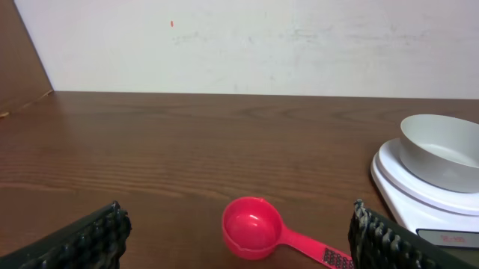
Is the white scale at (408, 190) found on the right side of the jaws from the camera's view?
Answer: yes
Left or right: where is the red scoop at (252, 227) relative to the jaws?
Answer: right
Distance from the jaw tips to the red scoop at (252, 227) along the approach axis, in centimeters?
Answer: 12.9
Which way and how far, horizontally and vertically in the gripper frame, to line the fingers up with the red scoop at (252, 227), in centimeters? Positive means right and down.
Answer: 1.3, 14.2
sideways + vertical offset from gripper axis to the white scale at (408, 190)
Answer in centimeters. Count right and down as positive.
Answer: 19.7, 11.2
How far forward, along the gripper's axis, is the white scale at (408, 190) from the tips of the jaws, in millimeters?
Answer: 156
